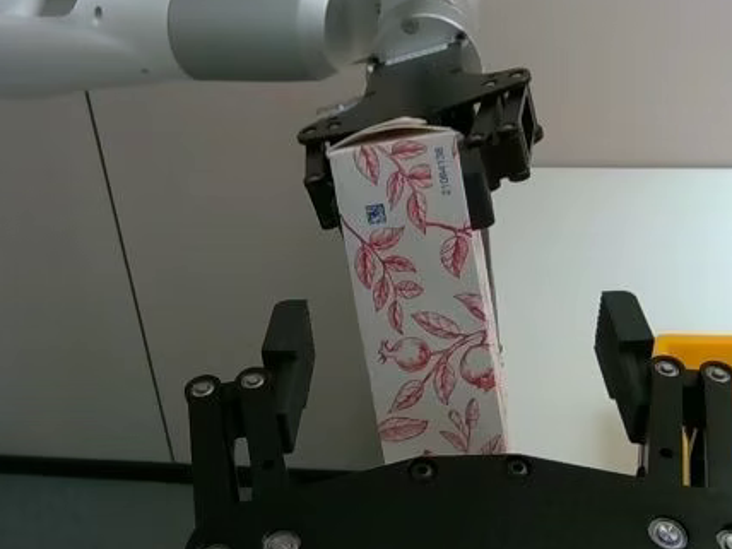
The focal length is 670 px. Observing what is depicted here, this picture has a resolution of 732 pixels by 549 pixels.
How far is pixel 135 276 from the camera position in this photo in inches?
41.59

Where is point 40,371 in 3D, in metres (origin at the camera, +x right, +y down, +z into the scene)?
(-0.546, 0.163, 1.194)

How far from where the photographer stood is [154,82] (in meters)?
0.493

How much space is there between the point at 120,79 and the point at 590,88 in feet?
1.965

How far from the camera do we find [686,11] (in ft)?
2.546

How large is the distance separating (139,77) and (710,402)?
452mm

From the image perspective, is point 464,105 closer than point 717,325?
Yes

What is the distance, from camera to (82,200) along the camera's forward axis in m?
0.995

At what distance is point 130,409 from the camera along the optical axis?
1208 millimetres

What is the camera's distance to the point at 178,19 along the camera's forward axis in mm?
456

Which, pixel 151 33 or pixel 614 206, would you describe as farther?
pixel 614 206

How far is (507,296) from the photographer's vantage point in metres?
0.650

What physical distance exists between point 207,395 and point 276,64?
347mm

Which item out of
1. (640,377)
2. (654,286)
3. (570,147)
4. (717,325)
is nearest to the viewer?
(640,377)

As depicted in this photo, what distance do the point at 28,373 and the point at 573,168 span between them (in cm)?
96.0

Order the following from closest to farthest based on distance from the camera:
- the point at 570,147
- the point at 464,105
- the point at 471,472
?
1. the point at 471,472
2. the point at 464,105
3. the point at 570,147

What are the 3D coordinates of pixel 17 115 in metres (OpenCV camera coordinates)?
(-0.468, -0.216, 0.938)

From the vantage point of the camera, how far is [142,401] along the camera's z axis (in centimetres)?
119.0

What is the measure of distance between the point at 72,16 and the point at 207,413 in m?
0.414

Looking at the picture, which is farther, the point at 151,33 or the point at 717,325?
the point at 717,325

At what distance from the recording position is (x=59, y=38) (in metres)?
0.475

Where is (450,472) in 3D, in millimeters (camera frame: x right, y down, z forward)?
(15, 35, 121)

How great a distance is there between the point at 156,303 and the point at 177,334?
61 mm
